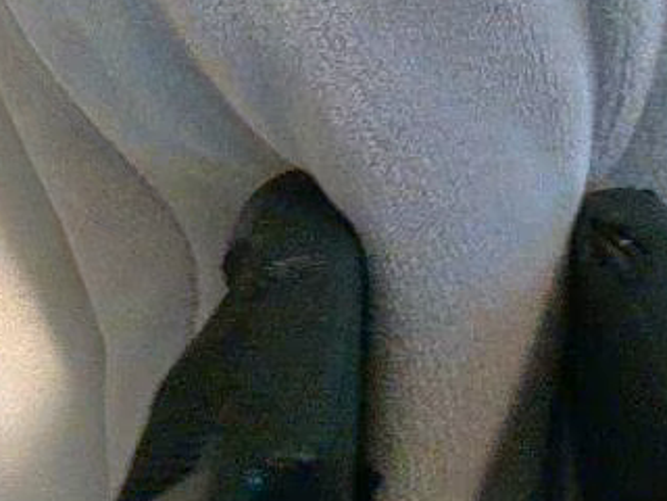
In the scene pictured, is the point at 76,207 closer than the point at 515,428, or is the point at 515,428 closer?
the point at 515,428

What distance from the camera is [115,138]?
0.11 meters

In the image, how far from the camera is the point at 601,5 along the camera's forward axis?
0.08 meters

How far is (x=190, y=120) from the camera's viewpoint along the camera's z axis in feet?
0.30

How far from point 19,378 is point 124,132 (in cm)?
5.6

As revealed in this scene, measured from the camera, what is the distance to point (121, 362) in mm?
133

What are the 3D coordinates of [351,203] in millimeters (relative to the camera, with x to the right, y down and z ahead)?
(2, -4, 78)

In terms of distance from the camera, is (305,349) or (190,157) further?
(190,157)

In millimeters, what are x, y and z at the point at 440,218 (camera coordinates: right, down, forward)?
(10, -3, 76)

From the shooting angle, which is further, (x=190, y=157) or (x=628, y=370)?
(x=190, y=157)

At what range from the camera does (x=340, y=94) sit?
0.08 meters

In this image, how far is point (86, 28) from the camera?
0.09 m

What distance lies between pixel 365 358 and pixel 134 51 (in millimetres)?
41

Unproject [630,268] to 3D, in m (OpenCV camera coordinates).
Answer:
(0.026, 0.002, 0.072)

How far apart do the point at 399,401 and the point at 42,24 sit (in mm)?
61

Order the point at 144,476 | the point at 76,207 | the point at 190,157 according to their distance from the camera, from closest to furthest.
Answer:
1. the point at 144,476
2. the point at 190,157
3. the point at 76,207

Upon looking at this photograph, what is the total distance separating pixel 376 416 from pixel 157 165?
4.3cm

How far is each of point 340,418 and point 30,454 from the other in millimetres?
89

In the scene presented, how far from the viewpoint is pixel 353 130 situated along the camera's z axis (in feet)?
0.25

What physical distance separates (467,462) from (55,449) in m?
0.08

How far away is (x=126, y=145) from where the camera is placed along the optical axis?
4.17 inches

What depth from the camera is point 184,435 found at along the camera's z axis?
6.5 cm

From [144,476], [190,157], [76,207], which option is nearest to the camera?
[144,476]
